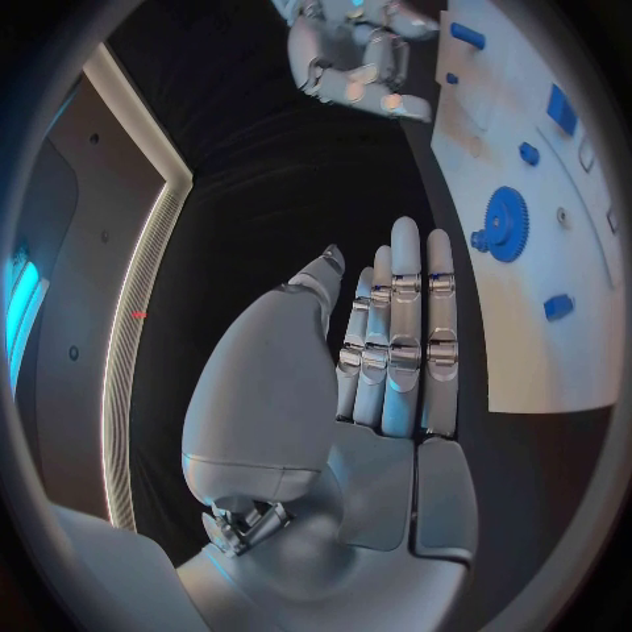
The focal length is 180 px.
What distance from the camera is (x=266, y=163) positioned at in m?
0.819

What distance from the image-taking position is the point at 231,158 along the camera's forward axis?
3.000 feet

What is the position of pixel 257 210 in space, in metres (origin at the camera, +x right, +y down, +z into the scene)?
(-0.288, -0.407, 0.760)

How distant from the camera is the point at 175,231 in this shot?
3.159ft

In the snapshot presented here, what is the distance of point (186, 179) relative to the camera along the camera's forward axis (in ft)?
3.464

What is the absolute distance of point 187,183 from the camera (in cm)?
107.7

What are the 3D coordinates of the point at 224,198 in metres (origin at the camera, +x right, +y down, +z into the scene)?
(-0.535, -0.545, 0.852)

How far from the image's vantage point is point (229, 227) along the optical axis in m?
0.780

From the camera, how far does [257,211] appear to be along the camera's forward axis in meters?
0.758

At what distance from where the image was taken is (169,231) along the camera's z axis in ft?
3.182

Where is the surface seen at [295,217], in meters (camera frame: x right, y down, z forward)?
(-0.095, -0.331, 0.696)

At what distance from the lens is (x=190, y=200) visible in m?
1.024

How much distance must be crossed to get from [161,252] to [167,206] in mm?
295

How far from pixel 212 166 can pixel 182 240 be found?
487 mm
